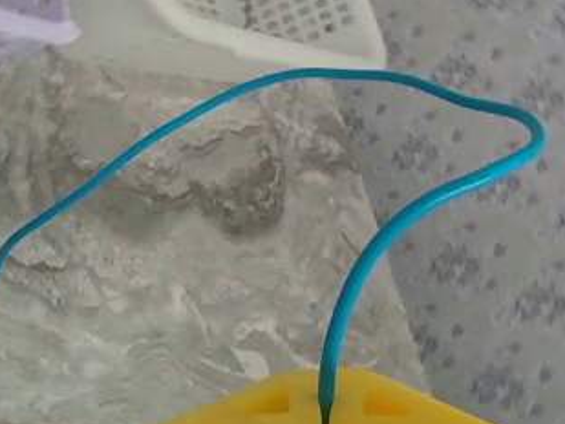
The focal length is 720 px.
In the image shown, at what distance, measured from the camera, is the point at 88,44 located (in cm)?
37.3

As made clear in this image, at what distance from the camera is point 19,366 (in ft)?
1.051

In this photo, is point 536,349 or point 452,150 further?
point 452,150

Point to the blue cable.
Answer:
(267, 81)

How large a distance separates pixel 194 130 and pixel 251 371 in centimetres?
16.0

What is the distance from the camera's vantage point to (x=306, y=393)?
0.277ft

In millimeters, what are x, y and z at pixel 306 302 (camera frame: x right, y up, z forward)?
(17, -63, 519)

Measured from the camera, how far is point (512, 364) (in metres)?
0.658

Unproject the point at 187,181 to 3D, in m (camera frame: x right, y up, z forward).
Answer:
(-0.059, 0.020, 0.455)

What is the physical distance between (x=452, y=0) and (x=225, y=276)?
0.398 m

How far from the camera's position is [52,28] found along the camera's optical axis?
0.283 m

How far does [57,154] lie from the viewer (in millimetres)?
376

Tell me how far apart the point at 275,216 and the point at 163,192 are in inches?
4.42

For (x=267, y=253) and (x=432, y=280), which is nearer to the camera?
(x=267, y=253)

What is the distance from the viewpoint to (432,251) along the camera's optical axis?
0.702 meters

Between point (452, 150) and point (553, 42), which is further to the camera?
point (452, 150)

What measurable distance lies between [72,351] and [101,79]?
0.163 meters

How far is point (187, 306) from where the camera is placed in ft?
1.371
